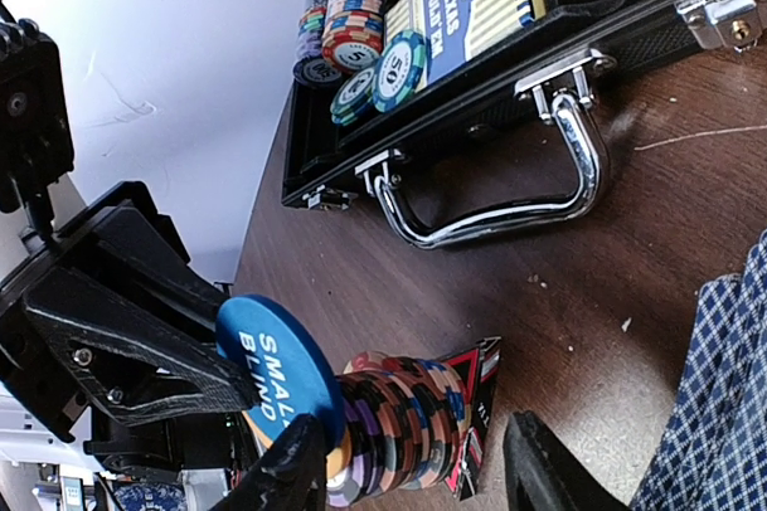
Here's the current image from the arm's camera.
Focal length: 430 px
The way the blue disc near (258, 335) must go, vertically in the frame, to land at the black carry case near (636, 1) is up.
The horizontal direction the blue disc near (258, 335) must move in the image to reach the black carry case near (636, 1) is right.
